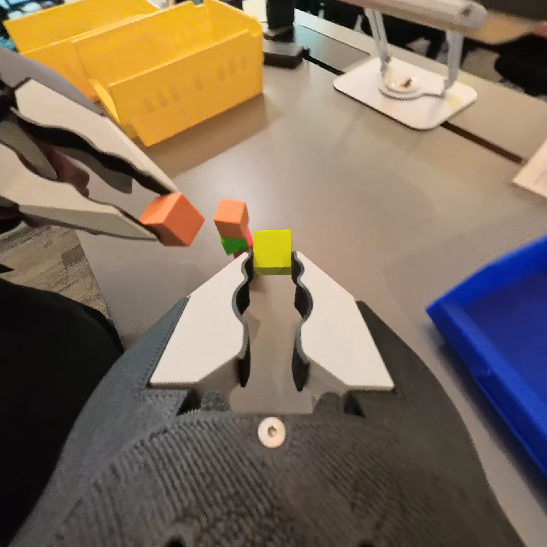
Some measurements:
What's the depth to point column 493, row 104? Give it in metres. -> Approx. 0.41 m.
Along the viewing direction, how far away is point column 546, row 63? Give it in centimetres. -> Approx. 119 cm.
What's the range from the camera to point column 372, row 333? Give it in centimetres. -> Approx. 8 cm.
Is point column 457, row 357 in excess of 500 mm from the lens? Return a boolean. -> False
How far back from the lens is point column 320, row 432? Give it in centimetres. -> Approx. 5 cm.
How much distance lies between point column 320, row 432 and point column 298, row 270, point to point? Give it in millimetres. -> Approx. 82 mm.
